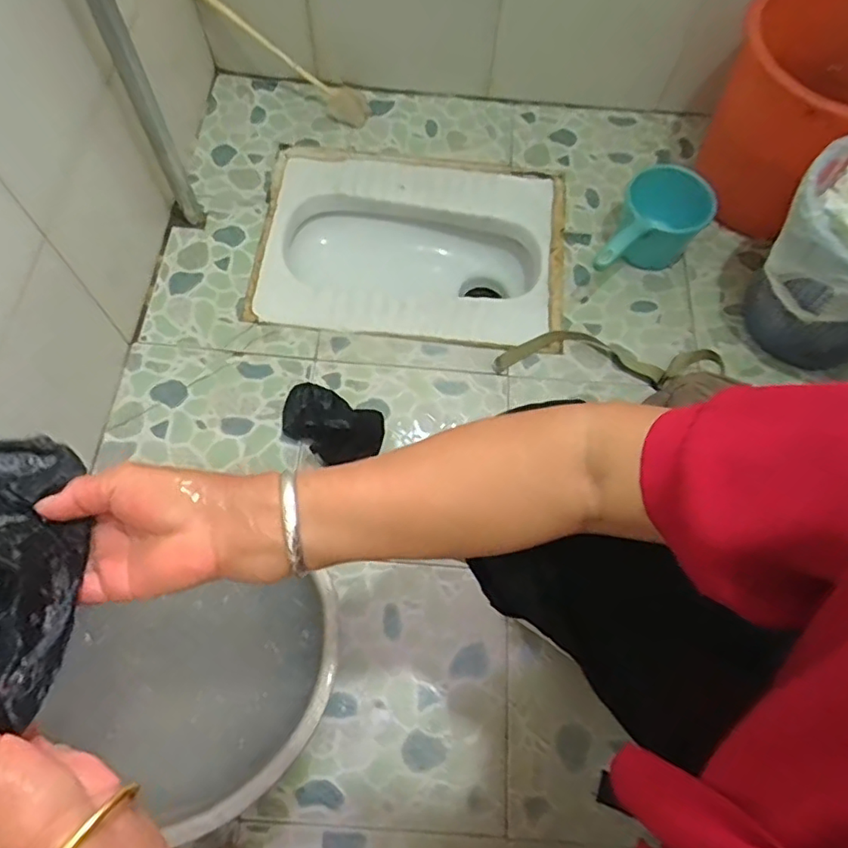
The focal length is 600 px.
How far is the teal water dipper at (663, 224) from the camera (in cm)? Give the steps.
Edge pixels: (686, 168), (640, 269)
Actual span ≈ 17.9 cm
Apparent span = √((686 − 640)² + (269 − 168)²) = 111 px
Distance from the camera = focal length × actual span / apparent span = 600 × 17.9 / 111 = 96.8 cm
